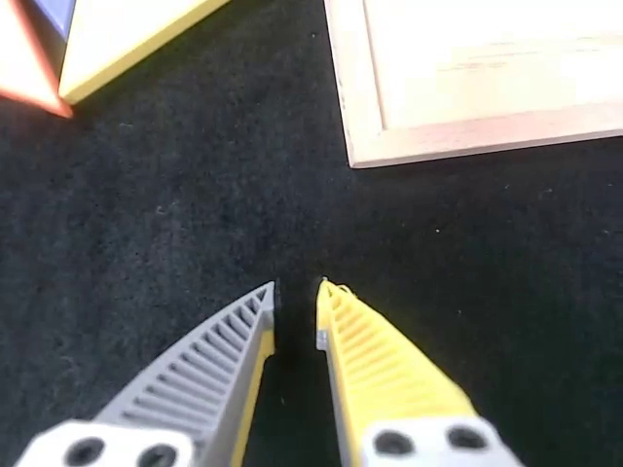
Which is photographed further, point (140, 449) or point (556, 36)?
point (556, 36)

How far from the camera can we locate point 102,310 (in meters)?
0.138

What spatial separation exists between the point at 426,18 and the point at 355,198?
0.066 meters

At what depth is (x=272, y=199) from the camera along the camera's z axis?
143mm

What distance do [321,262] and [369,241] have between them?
0.66 inches

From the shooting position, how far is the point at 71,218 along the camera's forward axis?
0.461ft

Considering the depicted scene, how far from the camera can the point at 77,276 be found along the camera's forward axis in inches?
5.46

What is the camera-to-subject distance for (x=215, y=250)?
14.1 centimetres

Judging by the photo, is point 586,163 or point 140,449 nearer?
point 140,449

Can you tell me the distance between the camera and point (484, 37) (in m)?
0.150

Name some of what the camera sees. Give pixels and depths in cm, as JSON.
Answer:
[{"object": "yellow triangle", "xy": [128, 33], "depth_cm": 14.4}]

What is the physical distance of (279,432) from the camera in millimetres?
131

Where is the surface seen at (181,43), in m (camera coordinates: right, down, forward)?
(-0.040, -0.062, 0.148)

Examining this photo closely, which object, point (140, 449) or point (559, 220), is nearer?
point (140, 449)

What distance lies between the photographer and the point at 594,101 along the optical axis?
0.149 m

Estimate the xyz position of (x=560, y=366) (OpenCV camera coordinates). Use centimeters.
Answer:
(8.2, 4.4, 14.0)

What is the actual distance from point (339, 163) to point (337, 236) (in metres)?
0.024

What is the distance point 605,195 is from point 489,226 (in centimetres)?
4.1
